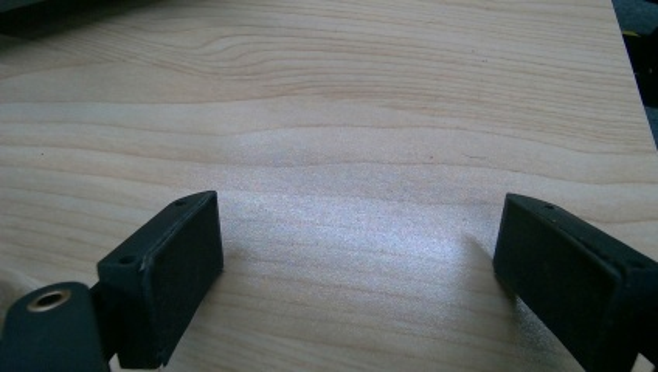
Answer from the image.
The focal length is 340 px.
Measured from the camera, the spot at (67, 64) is 14 cm away.
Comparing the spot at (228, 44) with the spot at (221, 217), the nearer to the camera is the spot at (221, 217).
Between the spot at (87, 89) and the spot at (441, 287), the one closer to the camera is the spot at (441, 287).
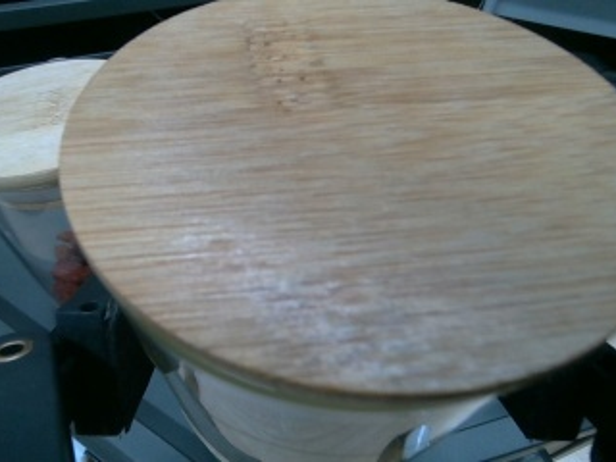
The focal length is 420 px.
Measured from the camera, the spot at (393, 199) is 6 cm away.
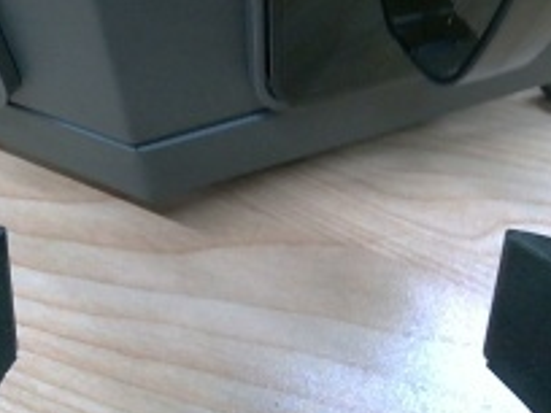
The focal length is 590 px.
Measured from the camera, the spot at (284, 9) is 11 cm away.
